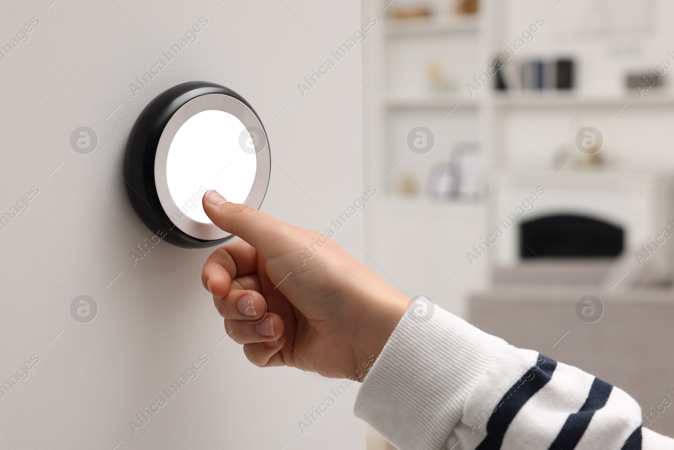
Prompt: Could you tell me how far apart the wall-mounted device at x=194, y=160 and pixel x=319, y=179 really are? Tell me briefly.
Response: Roughly 108 mm.

Prompt: Can you estimate how far pixel x=72, y=379 is from pixel x=111, y=80? Answer in a sentence.
Response: They're about 143 mm apart.

Prompt: Can you tell how far the wall-mounted device is from the camera? Tell me briefly.
Response: Maybe 442 mm.

Prompt: Tell me which of pixel x=319, y=179 and pixel x=72, y=379 sits nearer to the lens. Tell me briefly.
Response: Pixel x=72, y=379, I think.

